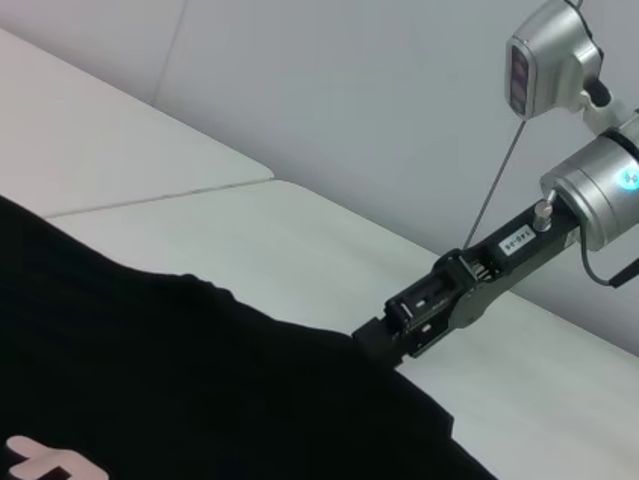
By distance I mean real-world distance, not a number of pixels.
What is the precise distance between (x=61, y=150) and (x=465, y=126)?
14.22 inches

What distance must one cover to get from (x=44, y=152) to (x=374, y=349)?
1.047ft

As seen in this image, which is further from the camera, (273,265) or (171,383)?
(273,265)

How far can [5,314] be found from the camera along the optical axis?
0.470m

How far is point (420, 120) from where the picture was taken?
87.2 centimetres

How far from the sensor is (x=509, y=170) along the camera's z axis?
2.784 ft

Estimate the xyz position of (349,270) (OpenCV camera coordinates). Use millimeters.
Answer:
(24, 24, 735)

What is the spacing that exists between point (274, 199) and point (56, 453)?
476 millimetres

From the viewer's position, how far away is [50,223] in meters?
0.583

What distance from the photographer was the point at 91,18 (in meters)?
0.984

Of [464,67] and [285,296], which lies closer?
[285,296]

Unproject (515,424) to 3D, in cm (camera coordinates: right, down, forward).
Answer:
(12.5, 11.8, 58.4)

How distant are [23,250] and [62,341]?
0.096 meters

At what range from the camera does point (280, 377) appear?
19.88 inches

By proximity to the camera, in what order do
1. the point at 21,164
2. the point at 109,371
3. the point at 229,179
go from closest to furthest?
the point at 109,371, the point at 21,164, the point at 229,179

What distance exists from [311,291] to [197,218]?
114 mm

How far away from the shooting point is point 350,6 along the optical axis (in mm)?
877

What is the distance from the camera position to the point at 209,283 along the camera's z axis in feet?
1.898

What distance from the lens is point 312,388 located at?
50.6cm

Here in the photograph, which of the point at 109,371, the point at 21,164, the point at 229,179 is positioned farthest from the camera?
the point at 229,179

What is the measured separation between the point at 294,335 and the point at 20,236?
0.171 meters

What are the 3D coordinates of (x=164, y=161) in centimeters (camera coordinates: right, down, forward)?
(-13.6, -6.9, 81.4)
